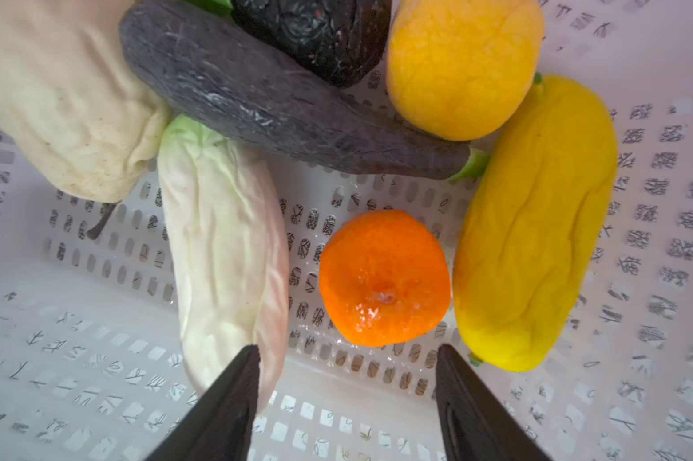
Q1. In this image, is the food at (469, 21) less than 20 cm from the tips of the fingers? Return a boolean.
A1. true

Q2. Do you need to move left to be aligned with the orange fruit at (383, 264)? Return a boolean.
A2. false

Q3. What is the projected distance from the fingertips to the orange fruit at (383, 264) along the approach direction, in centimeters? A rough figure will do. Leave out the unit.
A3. 4

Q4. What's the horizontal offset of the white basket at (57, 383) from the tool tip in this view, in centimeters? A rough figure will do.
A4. left by 13

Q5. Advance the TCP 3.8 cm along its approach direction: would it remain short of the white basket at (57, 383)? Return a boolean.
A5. false

